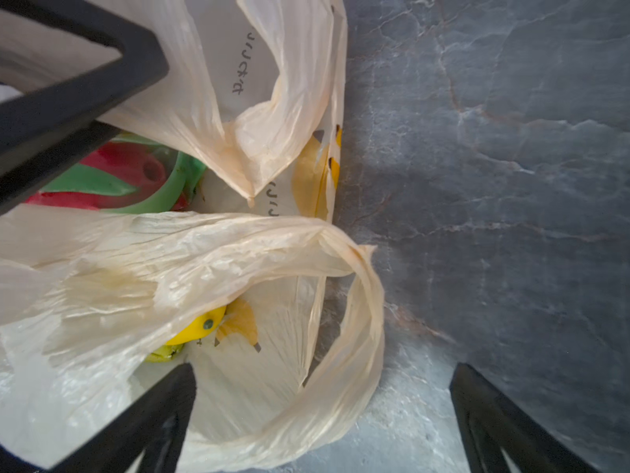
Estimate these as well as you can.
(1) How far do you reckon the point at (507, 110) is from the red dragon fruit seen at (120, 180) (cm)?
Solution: 22.6
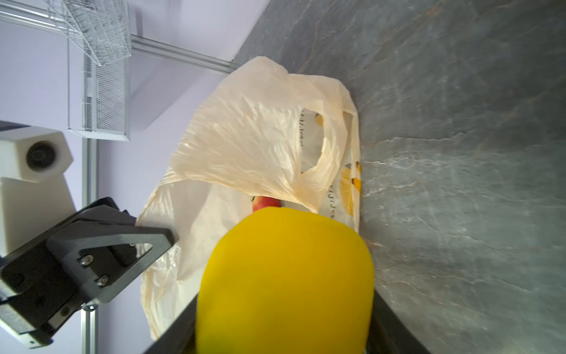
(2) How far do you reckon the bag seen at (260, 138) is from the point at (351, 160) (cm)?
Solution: 12.2
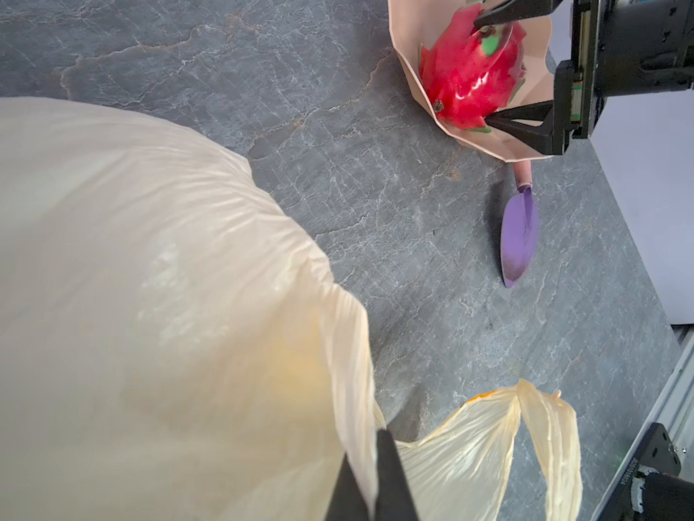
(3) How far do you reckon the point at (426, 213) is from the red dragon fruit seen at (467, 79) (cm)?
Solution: 12.3
